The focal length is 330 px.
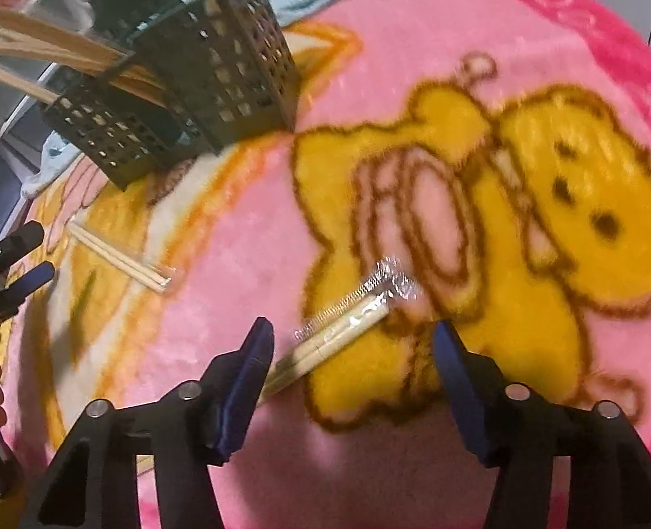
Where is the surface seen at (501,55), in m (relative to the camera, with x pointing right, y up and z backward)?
(0.117, 0.141, -0.168)

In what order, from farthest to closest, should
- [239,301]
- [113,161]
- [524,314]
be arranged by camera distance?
[113,161] → [239,301] → [524,314]

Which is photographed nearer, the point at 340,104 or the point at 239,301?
the point at 239,301

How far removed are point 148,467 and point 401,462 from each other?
130 millimetres

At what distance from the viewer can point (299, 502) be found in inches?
4.35

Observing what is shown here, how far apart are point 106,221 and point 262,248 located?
17.3 cm

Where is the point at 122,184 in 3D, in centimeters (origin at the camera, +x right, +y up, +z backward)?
(-17.8, 6.5, -24.3)

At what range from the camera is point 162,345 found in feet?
0.542

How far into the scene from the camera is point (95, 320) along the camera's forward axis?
196 mm

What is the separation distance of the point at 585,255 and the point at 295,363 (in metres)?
0.133

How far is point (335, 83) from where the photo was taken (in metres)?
0.207

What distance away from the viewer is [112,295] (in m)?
0.198

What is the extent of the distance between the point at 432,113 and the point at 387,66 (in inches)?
2.49

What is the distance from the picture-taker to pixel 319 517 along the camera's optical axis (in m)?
0.105

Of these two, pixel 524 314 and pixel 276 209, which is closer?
pixel 524 314

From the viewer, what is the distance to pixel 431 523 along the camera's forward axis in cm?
9.1

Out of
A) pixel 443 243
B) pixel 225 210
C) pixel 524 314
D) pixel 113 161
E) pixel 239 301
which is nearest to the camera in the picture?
pixel 524 314

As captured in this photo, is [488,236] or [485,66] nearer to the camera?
[488,236]

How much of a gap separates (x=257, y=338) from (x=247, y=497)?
0.264ft

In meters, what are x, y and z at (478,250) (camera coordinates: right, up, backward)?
(0.064, 0.005, -0.129)

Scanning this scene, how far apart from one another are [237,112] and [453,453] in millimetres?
212

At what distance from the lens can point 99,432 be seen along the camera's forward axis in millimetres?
57

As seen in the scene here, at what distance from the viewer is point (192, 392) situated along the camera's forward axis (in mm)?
77
